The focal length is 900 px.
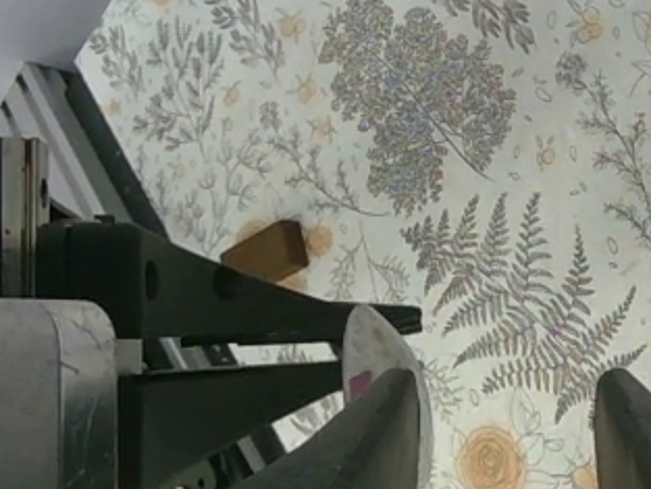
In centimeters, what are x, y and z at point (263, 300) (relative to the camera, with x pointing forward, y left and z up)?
(22.4, 1.4, -1.4)

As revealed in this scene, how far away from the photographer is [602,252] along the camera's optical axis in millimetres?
415

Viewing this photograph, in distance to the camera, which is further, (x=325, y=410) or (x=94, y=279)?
(x=325, y=410)

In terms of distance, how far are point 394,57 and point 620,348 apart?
8.55 inches

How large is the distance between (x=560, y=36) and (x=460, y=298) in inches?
5.68

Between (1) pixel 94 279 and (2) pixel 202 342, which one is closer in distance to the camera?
(1) pixel 94 279

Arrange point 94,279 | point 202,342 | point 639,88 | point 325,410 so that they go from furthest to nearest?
point 325,410 > point 639,88 > point 202,342 > point 94,279

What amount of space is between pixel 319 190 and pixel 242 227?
0.069m

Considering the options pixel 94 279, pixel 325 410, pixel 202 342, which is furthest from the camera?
pixel 325 410

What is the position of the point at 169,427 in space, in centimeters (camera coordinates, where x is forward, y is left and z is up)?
(19.0, 3.0, -3.7)

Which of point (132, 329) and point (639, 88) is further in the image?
point (639, 88)

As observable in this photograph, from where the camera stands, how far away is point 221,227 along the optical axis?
0.609 m

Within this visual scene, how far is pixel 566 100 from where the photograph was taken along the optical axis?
43.7cm

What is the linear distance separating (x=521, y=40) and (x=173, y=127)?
0.927ft

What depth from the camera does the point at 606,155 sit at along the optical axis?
419 mm

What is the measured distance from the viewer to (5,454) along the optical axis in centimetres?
11.8

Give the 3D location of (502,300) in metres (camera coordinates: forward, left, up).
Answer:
(0.453, -0.091, -0.029)

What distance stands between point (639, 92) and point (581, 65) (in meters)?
0.036

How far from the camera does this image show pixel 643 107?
407mm

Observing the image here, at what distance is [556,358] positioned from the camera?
427 mm

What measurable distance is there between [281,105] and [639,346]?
0.284 meters

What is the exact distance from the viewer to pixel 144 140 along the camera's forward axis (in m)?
0.677

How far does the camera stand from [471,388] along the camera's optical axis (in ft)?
1.516
